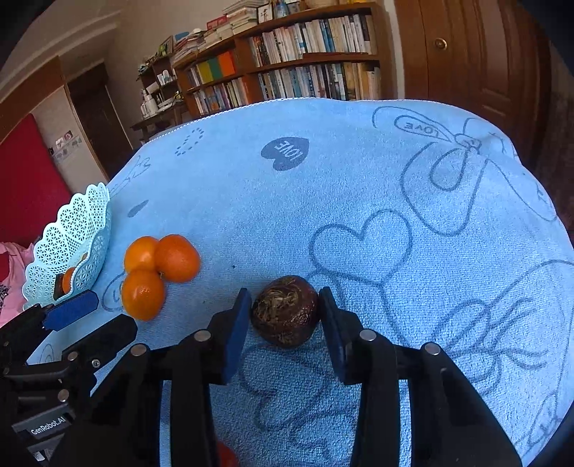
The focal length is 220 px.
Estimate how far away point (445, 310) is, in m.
0.104
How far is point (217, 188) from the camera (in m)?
0.238
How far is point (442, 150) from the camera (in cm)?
19.1
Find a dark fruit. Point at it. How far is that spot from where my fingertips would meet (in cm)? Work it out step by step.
Where the fingertips would meet: at (287, 297), depth ~ 12.9 cm
Dark fruit: at (285, 310), depth ~ 10.6 cm
Forward = object depth - fingertip depth = 10.6 - 12.9 = -2.3 cm
Right of the fingertips ~ -0.1 cm
Down from the fingertips ~ 0.0 cm
Straight-line distance = sqrt(forward**2 + right**2 + down**2) = sqrt((-2.3)**2 + (-0.1)**2 + 0.0**2) = 2.3 cm
